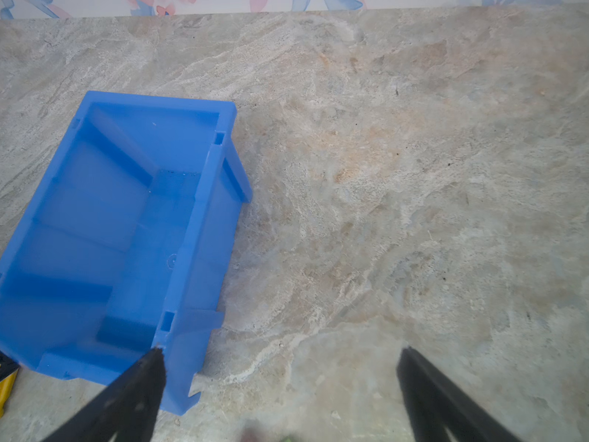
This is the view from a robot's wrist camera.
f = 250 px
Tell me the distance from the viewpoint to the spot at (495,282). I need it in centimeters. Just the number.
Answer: 26.3
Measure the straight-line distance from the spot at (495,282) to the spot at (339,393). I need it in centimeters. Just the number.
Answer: 19.1
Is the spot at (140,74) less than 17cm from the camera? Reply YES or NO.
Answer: NO
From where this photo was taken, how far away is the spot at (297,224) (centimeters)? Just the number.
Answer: 29.5
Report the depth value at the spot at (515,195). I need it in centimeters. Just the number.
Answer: 29.1
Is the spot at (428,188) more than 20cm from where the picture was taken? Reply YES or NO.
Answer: YES
